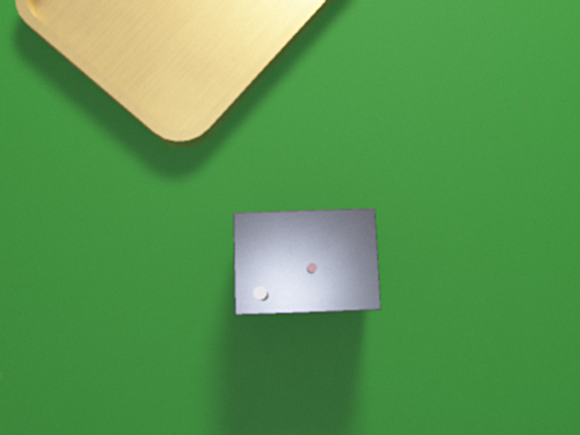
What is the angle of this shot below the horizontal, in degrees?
81
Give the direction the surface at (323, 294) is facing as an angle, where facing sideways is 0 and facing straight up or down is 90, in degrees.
90
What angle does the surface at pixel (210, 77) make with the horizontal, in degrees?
0
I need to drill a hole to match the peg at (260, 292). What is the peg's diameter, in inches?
0.2
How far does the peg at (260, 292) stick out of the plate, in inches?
1.5
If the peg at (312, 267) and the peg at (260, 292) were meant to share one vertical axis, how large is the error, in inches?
0.9
